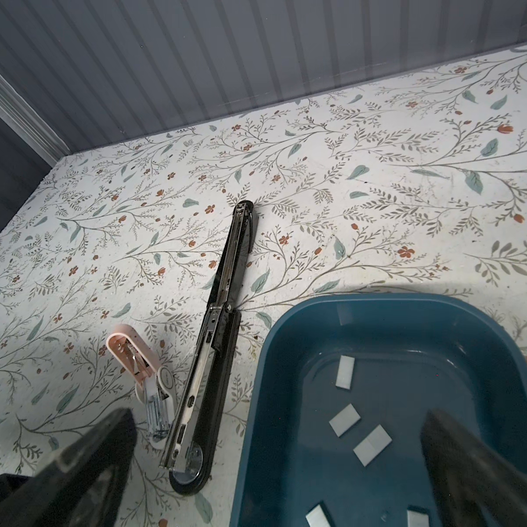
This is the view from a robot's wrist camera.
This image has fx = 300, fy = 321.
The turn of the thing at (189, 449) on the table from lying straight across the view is 80°.
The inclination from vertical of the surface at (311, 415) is 89°.
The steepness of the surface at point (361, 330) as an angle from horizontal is 79°.
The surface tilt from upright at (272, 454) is 7°.
